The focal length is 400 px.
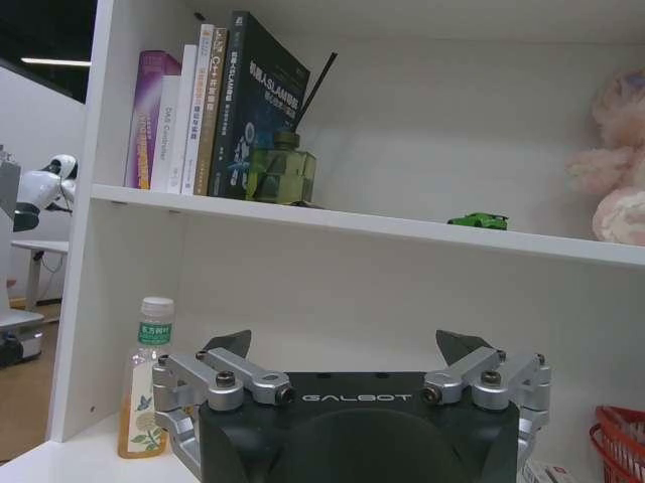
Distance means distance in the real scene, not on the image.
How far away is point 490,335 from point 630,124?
0.358 meters

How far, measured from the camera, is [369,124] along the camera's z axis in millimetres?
681

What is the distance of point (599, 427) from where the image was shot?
0.563m

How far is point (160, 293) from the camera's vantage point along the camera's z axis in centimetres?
69.4

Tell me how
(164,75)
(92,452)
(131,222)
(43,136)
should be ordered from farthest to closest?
(43,136) → (131,222) → (164,75) → (92,452)

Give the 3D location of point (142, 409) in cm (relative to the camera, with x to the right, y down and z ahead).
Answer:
(-23.0, 21.0, 50.4)

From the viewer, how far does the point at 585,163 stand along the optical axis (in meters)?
0.522

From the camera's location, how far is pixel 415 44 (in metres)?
0.664

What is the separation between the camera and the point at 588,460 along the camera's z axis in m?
0.611

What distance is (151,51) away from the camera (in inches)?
22.23

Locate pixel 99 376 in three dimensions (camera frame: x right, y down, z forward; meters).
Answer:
(-0.324, 0.191, 0.573)

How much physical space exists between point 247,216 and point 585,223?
0.516 m

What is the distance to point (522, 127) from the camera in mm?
631

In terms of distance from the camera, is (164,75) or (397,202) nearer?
(164,75)

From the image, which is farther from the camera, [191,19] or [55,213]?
[55,213]

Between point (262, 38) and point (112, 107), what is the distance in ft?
0.747

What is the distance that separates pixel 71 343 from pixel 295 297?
13.39 inches

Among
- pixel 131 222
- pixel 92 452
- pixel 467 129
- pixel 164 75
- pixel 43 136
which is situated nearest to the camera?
pixel 92 452

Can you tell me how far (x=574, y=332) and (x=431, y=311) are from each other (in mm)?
220

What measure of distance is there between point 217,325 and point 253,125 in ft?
1.213

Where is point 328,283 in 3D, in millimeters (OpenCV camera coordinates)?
(9, 66, 691)

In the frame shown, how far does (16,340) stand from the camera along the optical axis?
2453 millimetres

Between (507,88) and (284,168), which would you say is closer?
(284,168)
